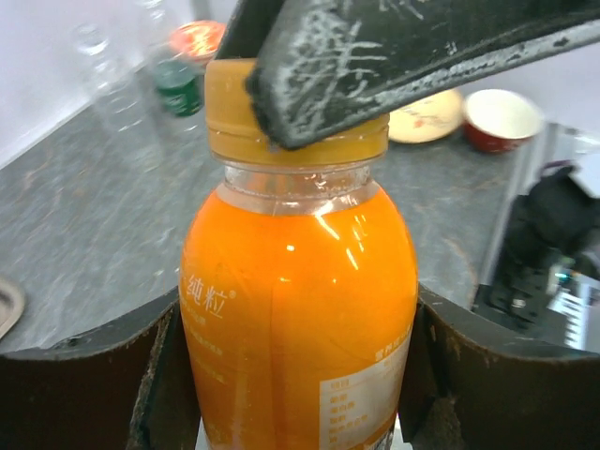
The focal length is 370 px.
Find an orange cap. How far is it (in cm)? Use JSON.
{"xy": [236, 138], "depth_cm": 7.8}
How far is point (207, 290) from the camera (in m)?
0.083
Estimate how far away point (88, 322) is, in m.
0.437
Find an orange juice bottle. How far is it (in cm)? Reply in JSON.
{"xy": [298, 272], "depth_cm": 7.9}
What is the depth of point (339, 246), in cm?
8.1
